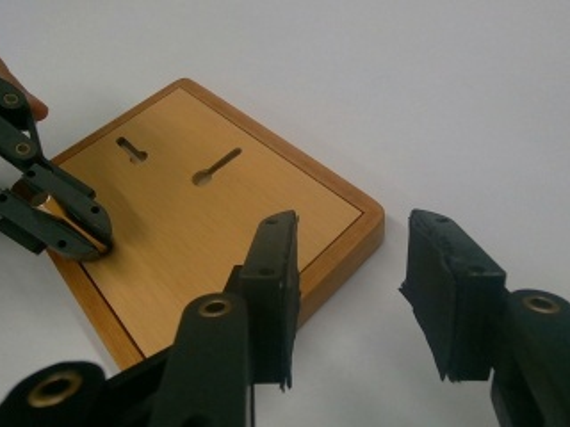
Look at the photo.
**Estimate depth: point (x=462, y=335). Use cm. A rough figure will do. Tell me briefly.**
Estimated at 7 centimetres.

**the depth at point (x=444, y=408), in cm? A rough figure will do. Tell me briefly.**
14 centimetres.

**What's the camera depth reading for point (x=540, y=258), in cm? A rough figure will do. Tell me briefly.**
It's about 16 centimetres away.

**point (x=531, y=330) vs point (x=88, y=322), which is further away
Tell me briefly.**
Probably point (x=88, y=322).

